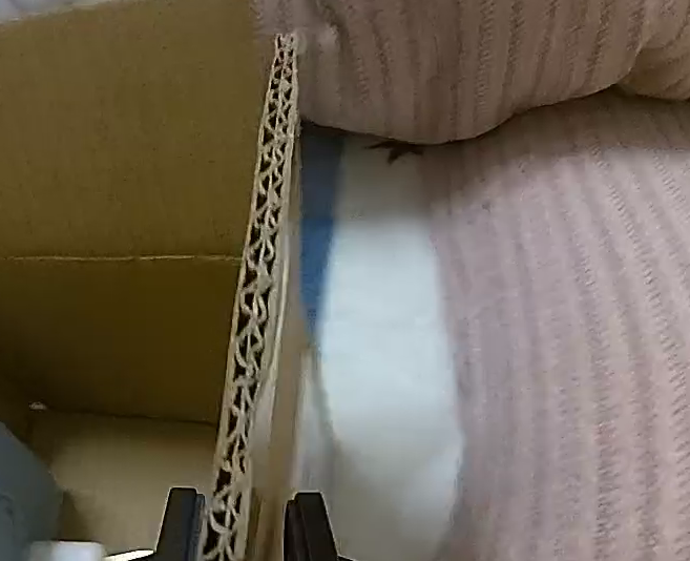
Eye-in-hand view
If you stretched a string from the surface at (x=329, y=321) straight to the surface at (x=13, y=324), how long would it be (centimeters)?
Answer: approx. 13.8 cm
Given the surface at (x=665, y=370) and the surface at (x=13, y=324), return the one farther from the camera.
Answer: the surface at (x=13, y=324)
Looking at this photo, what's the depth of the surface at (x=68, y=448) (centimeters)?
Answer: approx. 24.7 cm
